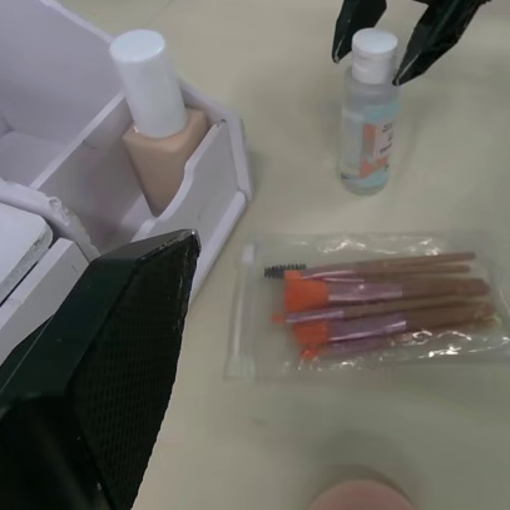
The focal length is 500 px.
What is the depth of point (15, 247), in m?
0.148
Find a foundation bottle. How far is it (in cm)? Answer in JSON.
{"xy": [167, 130], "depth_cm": 24.0}
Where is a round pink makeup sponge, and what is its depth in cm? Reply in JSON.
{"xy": [351, 494], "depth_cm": 20.0}
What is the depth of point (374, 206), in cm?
31.5
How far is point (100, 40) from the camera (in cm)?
25.2
